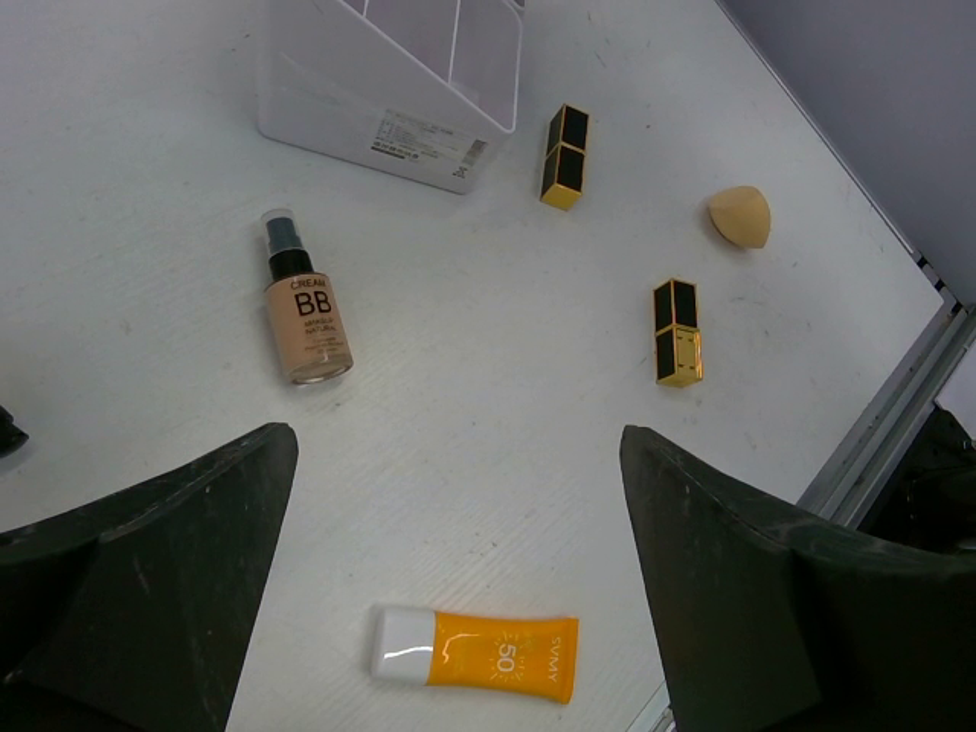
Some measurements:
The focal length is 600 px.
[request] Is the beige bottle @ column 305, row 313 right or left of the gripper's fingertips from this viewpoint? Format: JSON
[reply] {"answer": "left"}
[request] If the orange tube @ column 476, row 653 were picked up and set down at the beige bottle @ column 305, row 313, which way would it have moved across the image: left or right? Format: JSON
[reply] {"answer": "left"}
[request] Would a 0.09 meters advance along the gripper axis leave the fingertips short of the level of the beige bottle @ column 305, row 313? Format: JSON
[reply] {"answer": true}
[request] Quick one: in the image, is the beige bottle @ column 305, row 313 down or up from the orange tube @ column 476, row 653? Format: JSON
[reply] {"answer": "up"}
